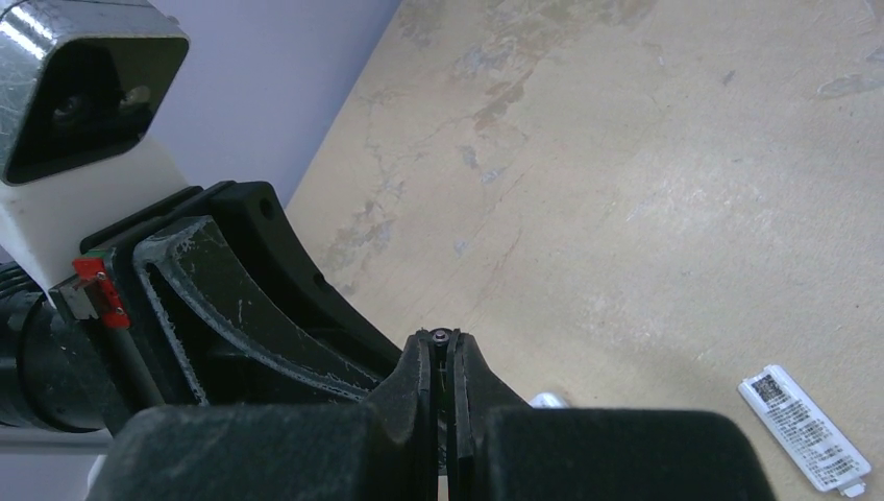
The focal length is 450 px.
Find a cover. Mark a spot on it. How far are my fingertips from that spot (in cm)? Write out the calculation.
Where the fingertips would meet: pixel (444, 337), depth ~ 14.8 cm
Cover: pixel (805, 426), depth ~ 21.5 cm
Forward = object depth - fingertip depth = 21.5 - 14.8 = 6.7 cm
Right of the fingertips ~ 17.3 cm
Down from the fingertips ~ 5.5 cm
Straight-line distance = sqrt(forward**2 + right**2 + down**2) = sqrt(6.7**2 + 17.3**2 + 5.5**2) = 19.4 cm
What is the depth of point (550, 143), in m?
0.377
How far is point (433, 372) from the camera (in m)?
0.104
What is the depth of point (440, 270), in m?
0.411
